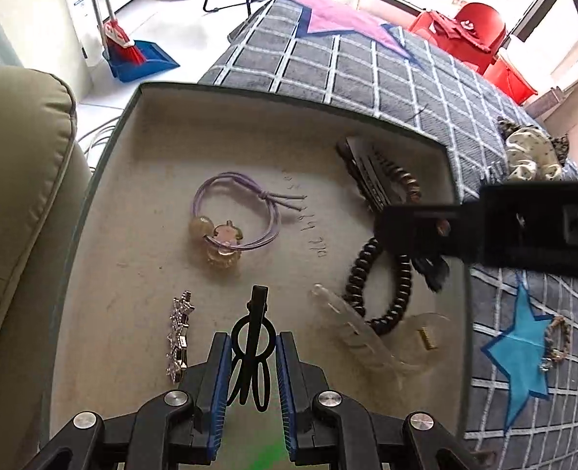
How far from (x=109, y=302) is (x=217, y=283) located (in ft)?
0.195

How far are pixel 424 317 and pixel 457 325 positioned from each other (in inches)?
0.92

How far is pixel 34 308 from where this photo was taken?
0.326m

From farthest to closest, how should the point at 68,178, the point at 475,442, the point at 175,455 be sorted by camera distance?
the point at 68,178, the point at 475,442, the point at 175,455

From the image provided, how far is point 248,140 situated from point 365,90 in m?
0.134

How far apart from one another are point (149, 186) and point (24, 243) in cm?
24.4

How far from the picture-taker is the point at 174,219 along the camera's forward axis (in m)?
0.157

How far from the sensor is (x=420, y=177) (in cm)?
20.4

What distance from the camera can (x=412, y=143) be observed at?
0.190 meters

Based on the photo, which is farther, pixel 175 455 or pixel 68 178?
pixel 68 178

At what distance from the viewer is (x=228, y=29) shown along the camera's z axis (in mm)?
1120

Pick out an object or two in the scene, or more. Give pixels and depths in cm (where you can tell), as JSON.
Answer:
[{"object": "grey checked blanket", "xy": [397, 78], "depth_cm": 27.0}, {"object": "shallow beige box", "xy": [154, 204], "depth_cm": 15.8}, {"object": "dark spiral tie", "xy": [377, 282]}, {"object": "thin black clip", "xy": [251, 355], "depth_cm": 13.2}, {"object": "silver star clip", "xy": [180, 336], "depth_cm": 13.1}]

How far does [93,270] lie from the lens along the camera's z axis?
0.129 m

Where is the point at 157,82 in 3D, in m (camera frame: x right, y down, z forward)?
(-0.078, -0.097, 0.156)

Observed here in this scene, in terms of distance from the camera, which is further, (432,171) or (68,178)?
(68,178)

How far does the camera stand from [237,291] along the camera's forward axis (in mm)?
151

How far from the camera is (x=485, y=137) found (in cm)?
27.6

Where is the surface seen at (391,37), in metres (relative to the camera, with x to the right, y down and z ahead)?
(0.141, -0.260, 0.316)
